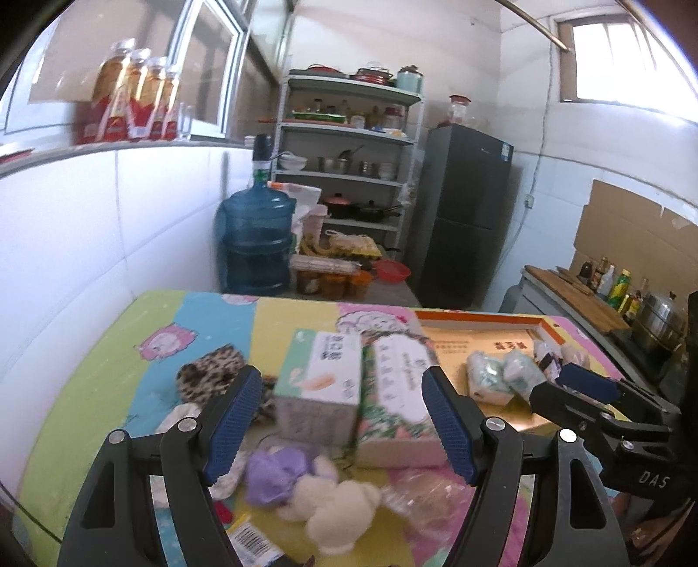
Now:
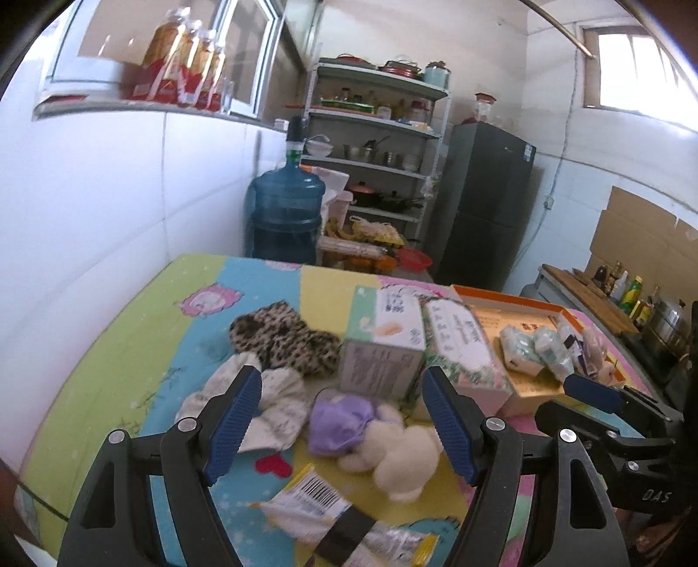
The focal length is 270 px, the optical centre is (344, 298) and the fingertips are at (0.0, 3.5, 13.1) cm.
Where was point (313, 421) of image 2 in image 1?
[249, 472]
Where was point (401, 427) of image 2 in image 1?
[333, 483]
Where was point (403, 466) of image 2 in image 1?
[333, 523]
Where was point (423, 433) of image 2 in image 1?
[357, 489]
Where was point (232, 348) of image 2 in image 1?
[179, 396]
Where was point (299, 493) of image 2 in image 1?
[233, 541]
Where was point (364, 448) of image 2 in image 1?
[296, 502]
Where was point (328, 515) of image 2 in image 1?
[257, 564]
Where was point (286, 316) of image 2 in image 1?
[230, 362]
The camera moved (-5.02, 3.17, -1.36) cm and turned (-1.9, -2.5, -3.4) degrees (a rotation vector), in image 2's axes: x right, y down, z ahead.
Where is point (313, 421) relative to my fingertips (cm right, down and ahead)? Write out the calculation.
In image 1: (249, 472)
Lens distortion: too large to triangulate
Depth ≈ 18.6 cm
Right of the camera ≈ -2.3 cm
Down from the camera ≈ 9.2 cm
From the fingertips = (right, down, depth) - fingertips = (-2.3, 9.2, 18.6) - (0.0, 3.5, 13.1) = (-2.3, 5.7, 5.5) cm
Between the fingers? no
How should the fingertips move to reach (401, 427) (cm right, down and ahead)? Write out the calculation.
In image 1: (333, 483)
Lens distortion: too large to triangulate
Depth ≈ 17.9 cm
Right of the camera ≈ 4.2 cm
Down from the camera ≈ 9.5 cm
From the fingertips = (right, down, depth) - fingertips = (4.2, 9.5, 17.9) - (0.0, 3.5, 13.1) = (4.2, 6.0, 4.8) cm
Between the fingers? no
